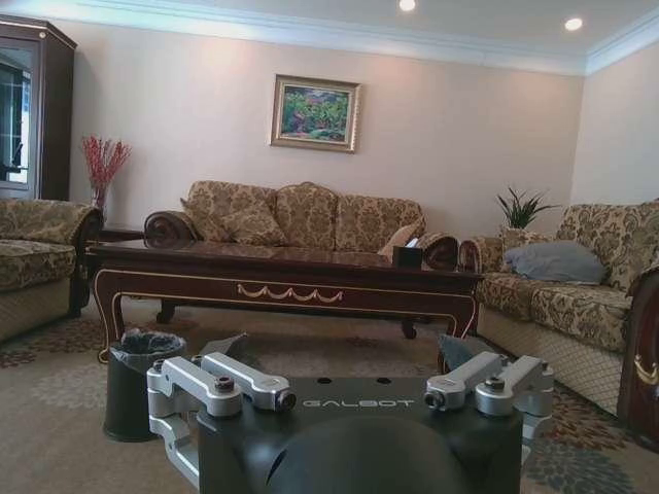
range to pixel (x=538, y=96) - 3.9 metres
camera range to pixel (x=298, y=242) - 3.4 metres
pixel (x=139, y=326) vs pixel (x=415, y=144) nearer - pixel (x=139, y=326)
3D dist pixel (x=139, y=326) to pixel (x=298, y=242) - 1.5 metres
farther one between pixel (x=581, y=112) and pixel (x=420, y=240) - pixel (x=581, y=112)
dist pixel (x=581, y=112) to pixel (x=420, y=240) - 2.4 metres
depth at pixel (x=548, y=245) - 2.4 metres
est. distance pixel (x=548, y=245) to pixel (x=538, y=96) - 2.3 metres
